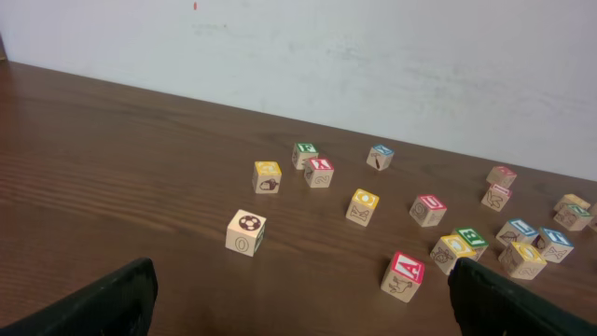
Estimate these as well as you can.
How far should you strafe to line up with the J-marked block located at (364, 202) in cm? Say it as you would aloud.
Right by eight centimetres.
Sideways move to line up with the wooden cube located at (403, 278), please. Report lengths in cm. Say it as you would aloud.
Right by ten centimetres.
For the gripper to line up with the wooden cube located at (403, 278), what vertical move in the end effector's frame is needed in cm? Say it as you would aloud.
Down by fifteen centimetres.
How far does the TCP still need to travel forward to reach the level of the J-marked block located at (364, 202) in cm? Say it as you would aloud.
Twenty-four centimetres.
